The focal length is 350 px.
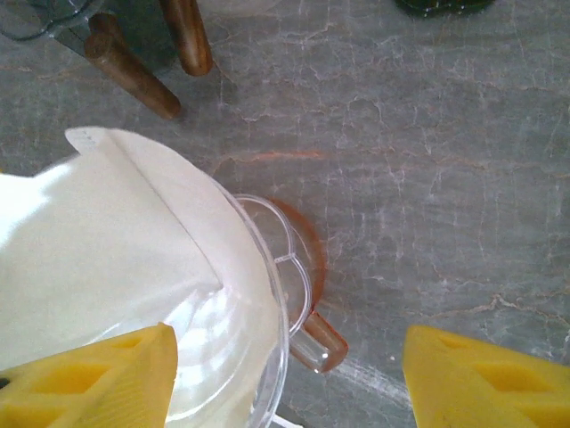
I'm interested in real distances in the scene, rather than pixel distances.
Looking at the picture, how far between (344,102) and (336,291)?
0.448 ft

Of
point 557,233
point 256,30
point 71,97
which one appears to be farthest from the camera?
point 71,97

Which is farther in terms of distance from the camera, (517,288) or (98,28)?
(517,288)

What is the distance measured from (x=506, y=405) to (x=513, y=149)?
22.1 cm

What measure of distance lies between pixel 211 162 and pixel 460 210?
18.5cm

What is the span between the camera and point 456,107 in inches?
9.37

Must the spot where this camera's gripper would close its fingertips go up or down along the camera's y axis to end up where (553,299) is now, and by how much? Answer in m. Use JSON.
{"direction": "down", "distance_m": 0.022}

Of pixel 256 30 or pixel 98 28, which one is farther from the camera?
pixel 256 30

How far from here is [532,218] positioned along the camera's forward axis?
8.95 inches

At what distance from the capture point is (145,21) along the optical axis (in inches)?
11.27

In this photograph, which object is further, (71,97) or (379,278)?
(71,97)

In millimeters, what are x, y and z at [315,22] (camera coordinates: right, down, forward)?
(20, -141, 258)

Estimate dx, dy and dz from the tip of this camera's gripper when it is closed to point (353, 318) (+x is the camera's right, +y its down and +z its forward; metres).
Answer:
(0.046, 0.042, 0.156)

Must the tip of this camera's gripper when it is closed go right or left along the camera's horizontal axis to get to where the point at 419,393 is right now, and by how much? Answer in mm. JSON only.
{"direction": "right", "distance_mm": 31}

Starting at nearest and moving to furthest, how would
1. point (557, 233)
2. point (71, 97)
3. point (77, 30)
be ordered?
point (77, 30)
point (557, 233)
point (71, 97)

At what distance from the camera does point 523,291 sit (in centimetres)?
22.8

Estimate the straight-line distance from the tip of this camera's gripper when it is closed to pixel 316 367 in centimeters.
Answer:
10.4

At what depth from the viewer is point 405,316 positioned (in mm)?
242

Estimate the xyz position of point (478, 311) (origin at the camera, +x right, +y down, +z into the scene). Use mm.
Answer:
(128, 68, 233)

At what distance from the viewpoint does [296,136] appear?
260mm

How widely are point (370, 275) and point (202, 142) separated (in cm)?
16.4

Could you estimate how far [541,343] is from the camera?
0.23 metres

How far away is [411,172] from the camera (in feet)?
0.80

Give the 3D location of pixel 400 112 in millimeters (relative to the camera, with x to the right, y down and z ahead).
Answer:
(79, -69, 245)

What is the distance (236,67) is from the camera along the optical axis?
0.27 meters

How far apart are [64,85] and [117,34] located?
142 millimetres

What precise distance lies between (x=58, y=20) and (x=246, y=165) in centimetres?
14.0
